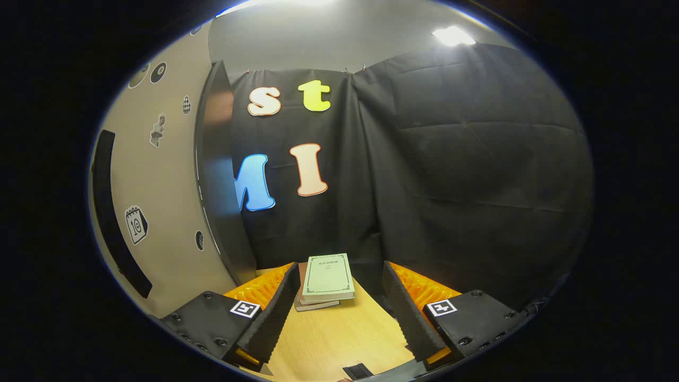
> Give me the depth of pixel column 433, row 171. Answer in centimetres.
67.4 centimetres
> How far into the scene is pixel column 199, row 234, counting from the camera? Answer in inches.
9.3 inches
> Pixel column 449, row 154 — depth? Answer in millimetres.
606 millimetres
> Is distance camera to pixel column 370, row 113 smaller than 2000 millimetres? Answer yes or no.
Yes
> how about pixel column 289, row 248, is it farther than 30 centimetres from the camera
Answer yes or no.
Yes
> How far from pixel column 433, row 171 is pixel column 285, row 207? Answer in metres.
0.739 metres
